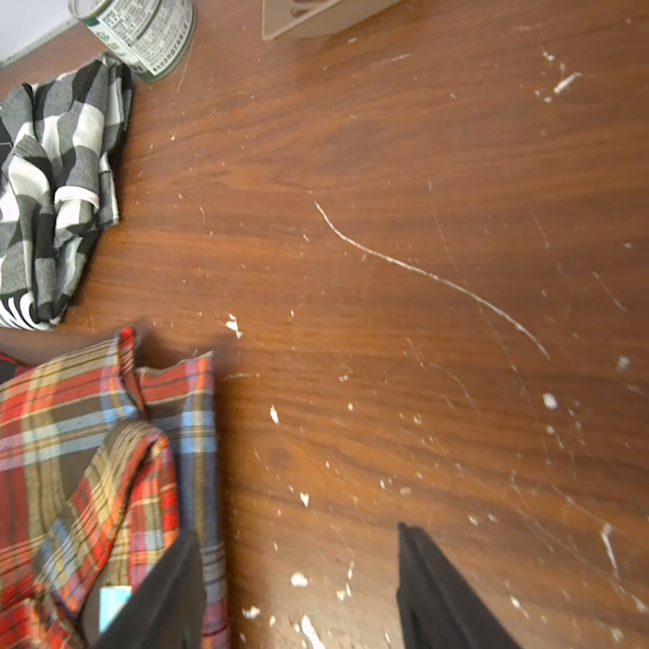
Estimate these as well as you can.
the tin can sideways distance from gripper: left 11.9 centimetres
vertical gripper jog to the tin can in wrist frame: up 16.3 centimetres
